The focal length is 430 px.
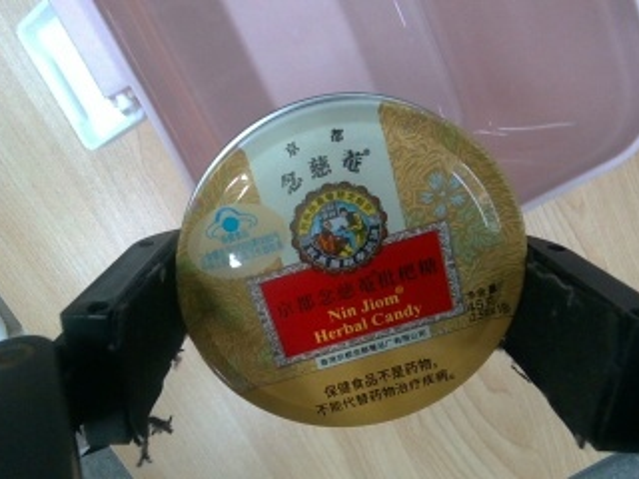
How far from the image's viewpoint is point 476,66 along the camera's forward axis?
24.9 centimetres

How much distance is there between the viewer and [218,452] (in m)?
0.292

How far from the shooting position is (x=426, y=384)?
0.090 m

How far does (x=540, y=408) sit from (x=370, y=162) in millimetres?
321

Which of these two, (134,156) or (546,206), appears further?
(546,206)

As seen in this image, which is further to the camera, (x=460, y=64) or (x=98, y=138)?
(x=460, y=64)

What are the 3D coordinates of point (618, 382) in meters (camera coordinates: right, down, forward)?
(0.046, 0.022, 0.068)

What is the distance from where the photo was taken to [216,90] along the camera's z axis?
0.245 m

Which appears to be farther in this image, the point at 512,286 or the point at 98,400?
the point at 512,286

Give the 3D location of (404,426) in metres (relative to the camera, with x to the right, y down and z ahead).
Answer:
(0.060, 0.132, 0.309)

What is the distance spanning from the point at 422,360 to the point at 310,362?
0.89 inches

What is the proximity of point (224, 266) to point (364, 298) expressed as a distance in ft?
0.089

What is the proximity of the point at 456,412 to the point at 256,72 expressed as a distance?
0.870 ft

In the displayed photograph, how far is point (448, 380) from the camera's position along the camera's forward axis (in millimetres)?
91

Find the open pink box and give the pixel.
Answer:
(518, 90)

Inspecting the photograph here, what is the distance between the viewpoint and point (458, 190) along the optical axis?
0.081m

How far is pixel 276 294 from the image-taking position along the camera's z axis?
8.2 cm

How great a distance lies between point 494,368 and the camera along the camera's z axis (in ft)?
1.021
